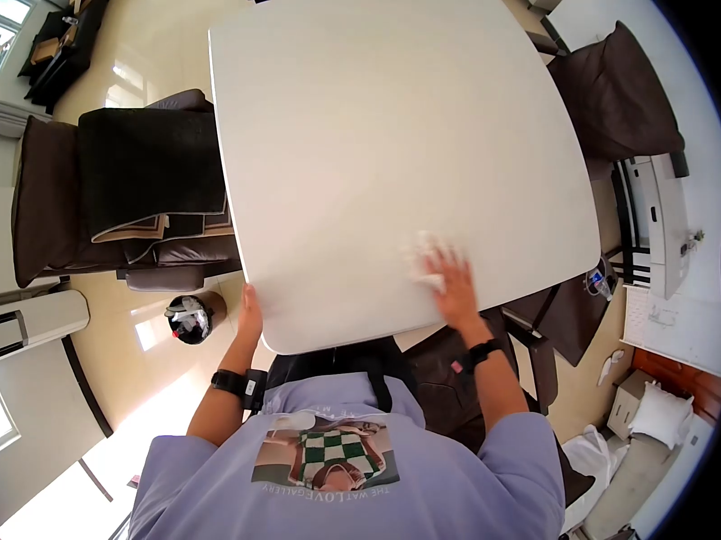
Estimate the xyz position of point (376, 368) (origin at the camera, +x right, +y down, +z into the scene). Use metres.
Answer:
(0.033, 0.183, 0.491)

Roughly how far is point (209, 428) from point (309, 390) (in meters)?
0.184

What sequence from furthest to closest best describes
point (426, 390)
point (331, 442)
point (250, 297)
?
point (426, 390) > point (250, 297) > point (331, 442)

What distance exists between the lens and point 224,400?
0.352 m

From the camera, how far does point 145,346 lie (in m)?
3.422

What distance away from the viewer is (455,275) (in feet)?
1.830

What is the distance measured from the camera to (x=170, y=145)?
0.623 metres

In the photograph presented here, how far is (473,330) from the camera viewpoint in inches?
19.69

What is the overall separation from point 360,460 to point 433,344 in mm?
782

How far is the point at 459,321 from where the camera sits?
52.3cm

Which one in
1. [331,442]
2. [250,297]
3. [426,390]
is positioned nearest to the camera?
[331,442]

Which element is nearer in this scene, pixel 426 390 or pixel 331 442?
pixel 331 442

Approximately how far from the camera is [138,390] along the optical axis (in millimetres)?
1657

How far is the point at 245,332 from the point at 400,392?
0.294 meters

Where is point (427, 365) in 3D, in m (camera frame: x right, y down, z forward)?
(0.245, 0.340, 0.931)

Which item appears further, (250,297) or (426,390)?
(426,390)

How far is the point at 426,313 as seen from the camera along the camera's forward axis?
1.998ft

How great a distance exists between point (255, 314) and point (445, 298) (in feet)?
1.210

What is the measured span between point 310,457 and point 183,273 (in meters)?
0.619

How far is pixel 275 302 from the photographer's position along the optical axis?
1.920 ft

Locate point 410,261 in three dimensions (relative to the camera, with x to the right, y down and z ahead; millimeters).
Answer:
(102, -17, 563)

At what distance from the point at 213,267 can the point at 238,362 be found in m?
0.521
